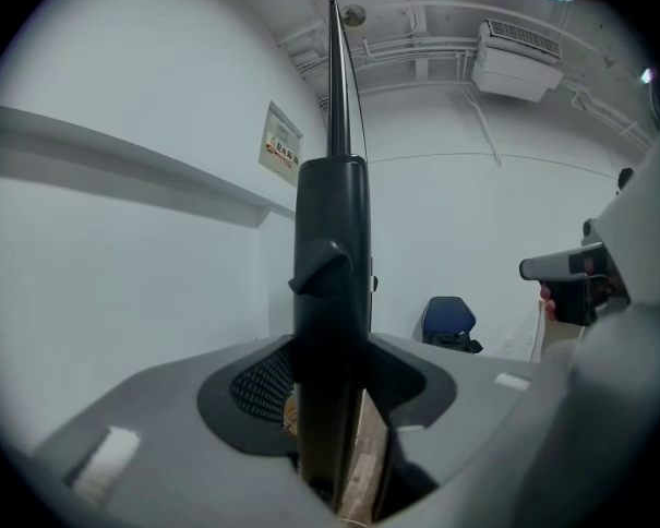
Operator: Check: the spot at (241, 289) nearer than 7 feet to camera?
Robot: Yes
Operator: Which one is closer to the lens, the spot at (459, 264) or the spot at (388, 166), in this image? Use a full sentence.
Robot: Of the spot at (459, 264) and the spot at (388, 166), the shallower in depth is the spot at (459, 264).
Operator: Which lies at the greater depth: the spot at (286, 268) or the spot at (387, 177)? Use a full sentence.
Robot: Of the spot at (286, 268) and the spot at (387, 177), the one farther from the camera is the spot at (387, 177).
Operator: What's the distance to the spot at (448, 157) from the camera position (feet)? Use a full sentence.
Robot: The spot at (448, 157) lies at roughly 4.0 feet from the camera.
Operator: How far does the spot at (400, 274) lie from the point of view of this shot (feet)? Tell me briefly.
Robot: The spot at (400, 274) sits 4.7 feet from the camera.
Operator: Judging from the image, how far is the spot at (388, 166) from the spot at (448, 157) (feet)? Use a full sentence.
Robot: The spot at (448, 157) lies at a distance from the spot at (388, 166) of about 2.0 feet.
